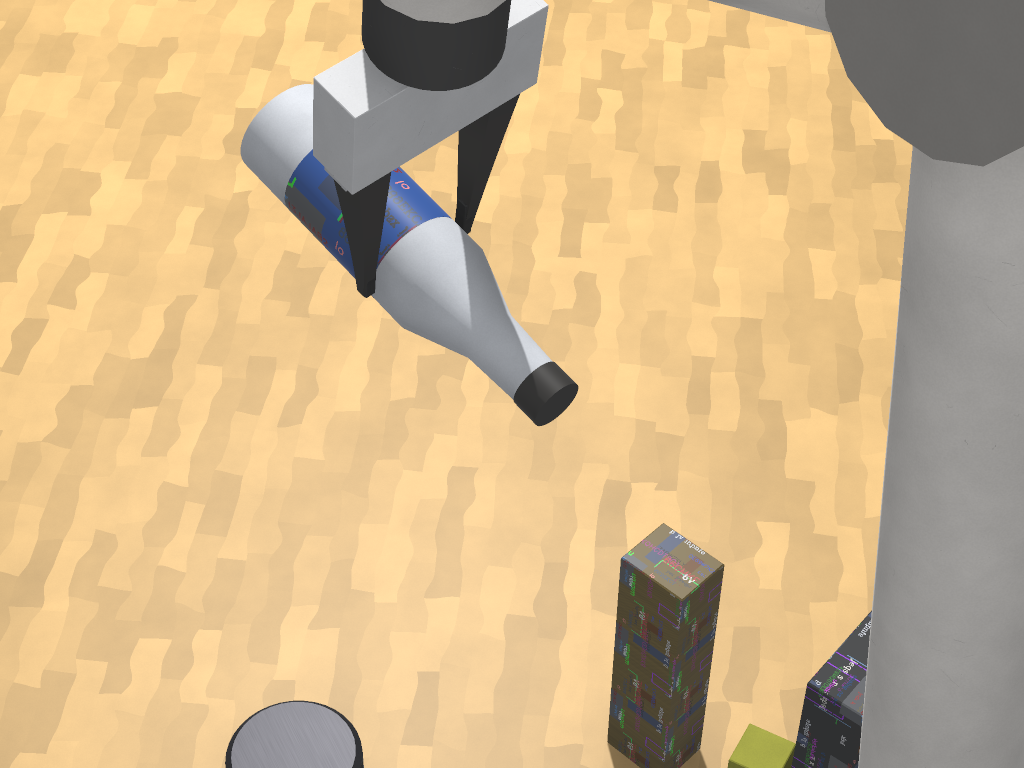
In this picture, how far from the camera is the point at (546,406) in centimetres? Return JSON.

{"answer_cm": 99.6}

Looking at this photo, what's the depth of the bottle at (411,260) in centimetres? Return JSON.

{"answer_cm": 101.4}

Estimate depth: the box at (663,649). Answer in centimetres. Return JSON.

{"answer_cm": 114.4}

